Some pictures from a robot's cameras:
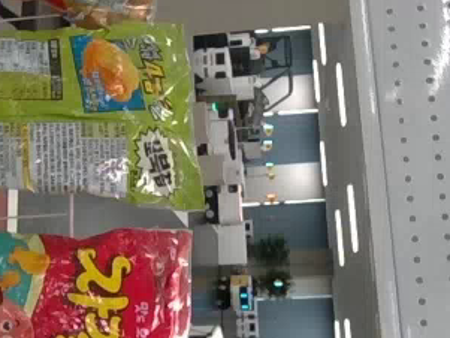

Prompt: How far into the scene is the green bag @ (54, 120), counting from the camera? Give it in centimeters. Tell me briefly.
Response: 43.3cm, roughly.

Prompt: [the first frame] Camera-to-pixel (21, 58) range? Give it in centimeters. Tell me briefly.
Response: Approximately 44.3cm.

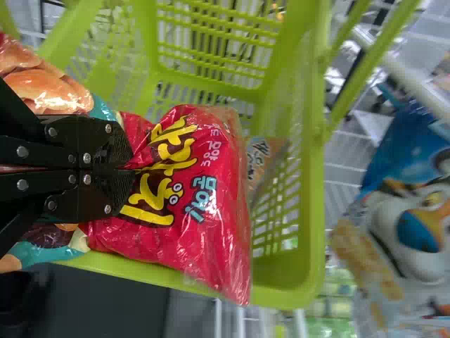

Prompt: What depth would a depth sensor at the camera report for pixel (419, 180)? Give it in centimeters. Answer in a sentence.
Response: The depth is 33.4cm.

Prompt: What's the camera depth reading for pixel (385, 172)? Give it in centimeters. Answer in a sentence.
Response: Its depth is about 37.6cm.

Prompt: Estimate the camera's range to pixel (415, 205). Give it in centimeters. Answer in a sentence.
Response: It's roughly 33.0cm from the lens.

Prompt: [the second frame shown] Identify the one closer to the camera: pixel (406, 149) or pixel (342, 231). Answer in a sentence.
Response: Pixel (406, 149) is the nearer one.

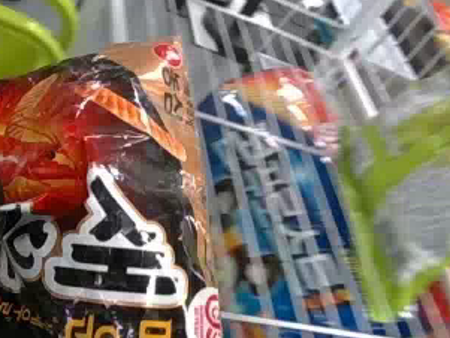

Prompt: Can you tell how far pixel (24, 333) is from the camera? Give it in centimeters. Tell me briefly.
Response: About 19.1cm from the camera.

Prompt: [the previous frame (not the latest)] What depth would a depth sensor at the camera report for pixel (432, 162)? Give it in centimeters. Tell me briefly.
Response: About 32.7cm from the camera.

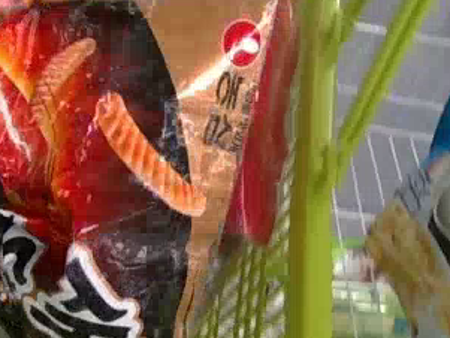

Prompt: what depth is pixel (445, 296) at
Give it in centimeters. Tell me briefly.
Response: 42.7cm, roughly.

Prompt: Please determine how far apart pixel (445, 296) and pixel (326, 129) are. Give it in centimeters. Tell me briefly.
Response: Best guess: 22.4cm.

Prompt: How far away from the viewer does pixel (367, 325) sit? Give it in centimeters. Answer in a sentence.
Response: Pixel (367, 325) sits about 70.5cm away.

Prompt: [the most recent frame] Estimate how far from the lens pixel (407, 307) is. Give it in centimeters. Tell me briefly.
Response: About 46.5cm.

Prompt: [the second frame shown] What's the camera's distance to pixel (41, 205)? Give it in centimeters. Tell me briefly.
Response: About 11.6cm from the camera.

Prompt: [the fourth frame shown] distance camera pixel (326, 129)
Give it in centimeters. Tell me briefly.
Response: Roughly 26.9cm.

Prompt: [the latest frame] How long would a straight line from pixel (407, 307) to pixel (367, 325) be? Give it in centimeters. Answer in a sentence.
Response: I get 25.4cm.

